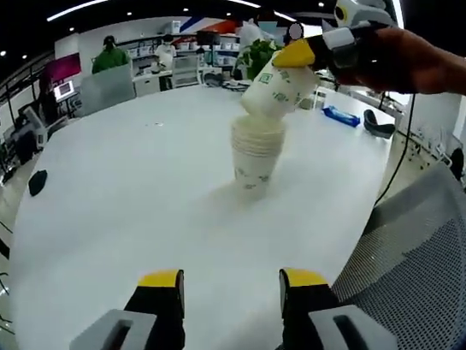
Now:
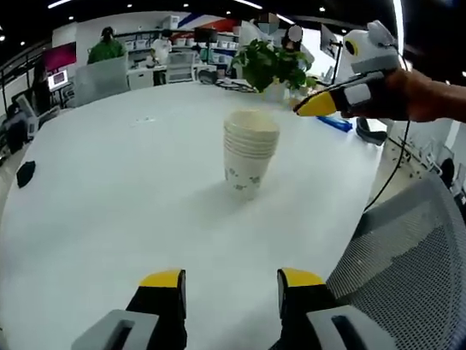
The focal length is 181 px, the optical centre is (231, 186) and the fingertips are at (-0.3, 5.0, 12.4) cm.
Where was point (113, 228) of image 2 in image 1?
[122, 233]
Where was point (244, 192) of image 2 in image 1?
[253, 192]
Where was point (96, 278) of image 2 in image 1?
[103, 281]
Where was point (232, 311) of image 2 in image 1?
[236, 312]
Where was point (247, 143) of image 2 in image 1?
[254, 142]
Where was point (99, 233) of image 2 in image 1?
[108, 237]
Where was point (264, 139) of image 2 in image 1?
[271, 137]
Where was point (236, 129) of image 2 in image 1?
[243, 130]
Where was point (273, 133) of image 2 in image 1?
[280, 131]
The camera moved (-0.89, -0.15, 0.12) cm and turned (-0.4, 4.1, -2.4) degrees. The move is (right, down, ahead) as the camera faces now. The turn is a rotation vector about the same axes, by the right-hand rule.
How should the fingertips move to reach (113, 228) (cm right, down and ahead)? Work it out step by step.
Match in image 1: (122, 233)
Lens distortion: too large to triangulate
Depth ~ 21.4 cm
Right of the camera ~ -17.0 cm
Down from the camera ~ 6.1 cm
From the fingertips = (right, down, depth) - fingertips = (-17.0, 6.1, 21.4) - (-0.3, 5.0, 12.4) = (-16.7, 1.1, 9.0) cm
Between the fingers? no
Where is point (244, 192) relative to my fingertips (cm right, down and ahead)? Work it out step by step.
Match in image 1: (253, 192)
Lens distortion: small
Corrected for the turn = (253, 192) rotated by (0.4, -4.1, 2.4) degrees = (240, 191)
Disparity in x = 240 - 244 = -4 px, too small to triangulate
Depth ~ 27.2 cm
Right of the camera = (x - centre x) * depth / focal length = (244 - 231) * 27.2 / 181 = 2.0 cm
Down from the camera = (y - centre y) * depth / focal length = (192 - 186) * 27.2 / 181 = 0.9 cm
From the fingertips = (right, down, depth) - fingertips = (2.0, 0.9, 27.2) - (-0.3, 5.0, 12.4) = (2.3, -4.1, 14.8) cm
Between the fingers? no
